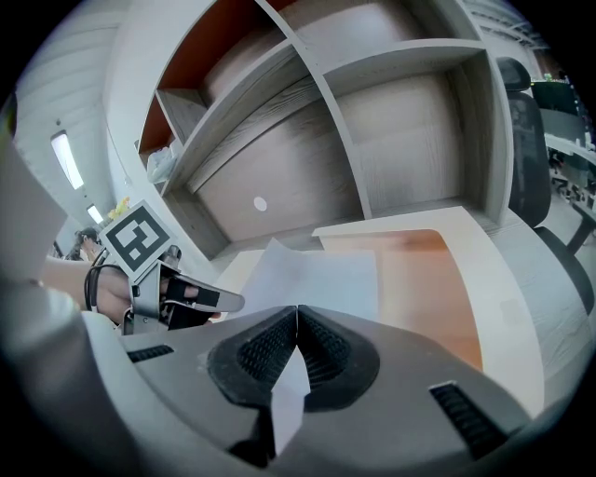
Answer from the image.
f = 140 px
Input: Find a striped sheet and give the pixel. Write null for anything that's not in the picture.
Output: null
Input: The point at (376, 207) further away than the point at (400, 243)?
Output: yes
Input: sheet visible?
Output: yes
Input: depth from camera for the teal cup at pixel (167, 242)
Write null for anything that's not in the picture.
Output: null
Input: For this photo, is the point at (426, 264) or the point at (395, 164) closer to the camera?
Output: the point at (426, 264)
